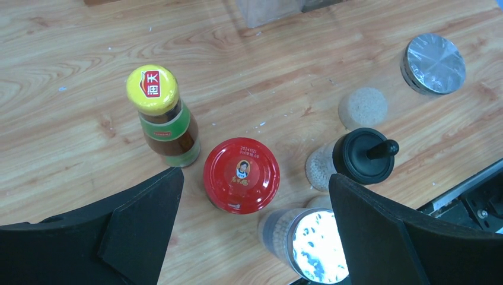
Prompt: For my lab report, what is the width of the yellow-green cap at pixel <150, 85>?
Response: 1.2 inches

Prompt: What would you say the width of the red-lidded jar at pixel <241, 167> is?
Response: 2.5 inches

